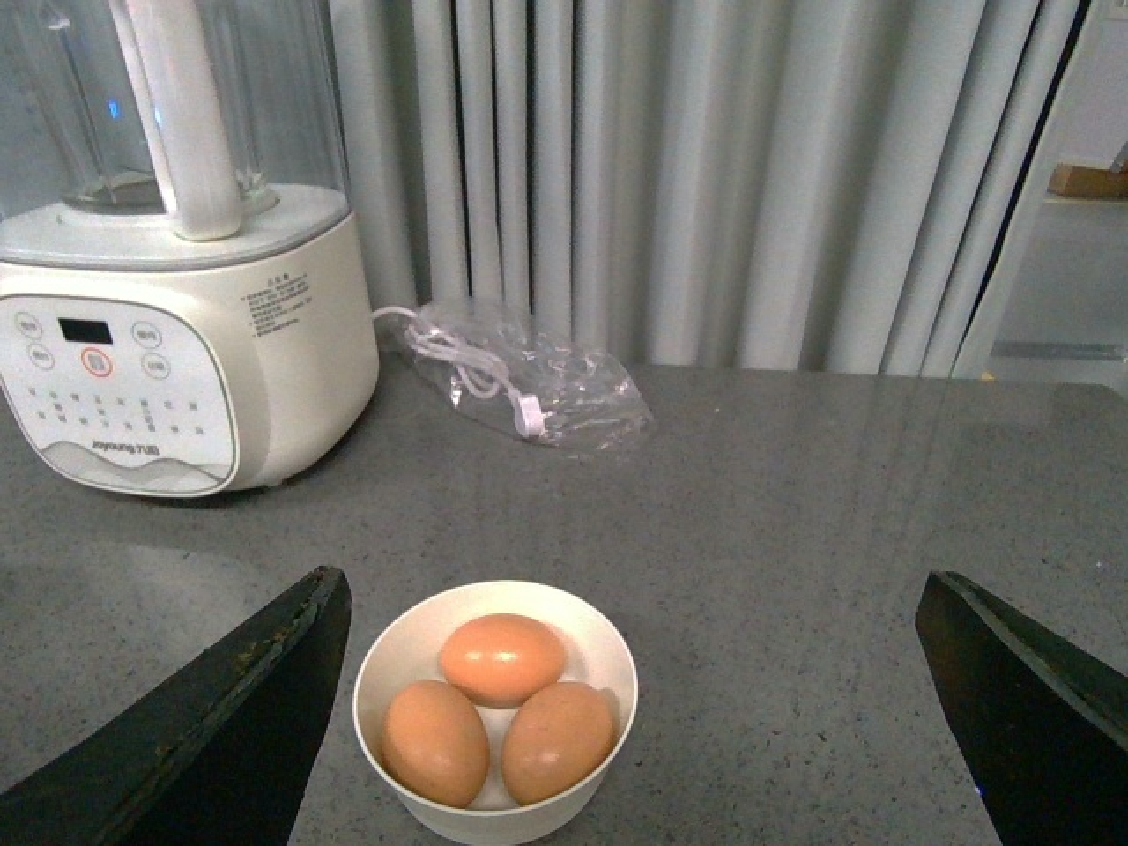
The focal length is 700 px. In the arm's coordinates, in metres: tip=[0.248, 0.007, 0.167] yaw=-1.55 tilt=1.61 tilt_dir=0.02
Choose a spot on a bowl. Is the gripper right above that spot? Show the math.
Bowl: at (379, 660)
Spot straight below the gripper: below the picture
Error right in the picture: about -0.092 m
Error up in the picture: about 0.146 m
Picture right, in the arm's axes = (cos(yaw), sin(yaw)) = (cos(-1.55), sin(-1.55)) = (0.021, -1.000)
Picture up, in the arm's axes = (-sin(yaw), cos(yaw)) = (1.000, 0.021)
Move = error right * picture right + error up * picture up = -0.092 * (0.021, -1.000) + 0.146 * (1.000, 0.021) = (0.144, 0.095) m
New position = tip + move = (0.248, 0.007) + (0.144, 0.095) = (0.392, 0.102) m
Distance to move = sqrt(0.144^2 + 0.095^2) = 0.173 m
Lined up (within 0.02 m)? 0.173 >= 0.02, so no
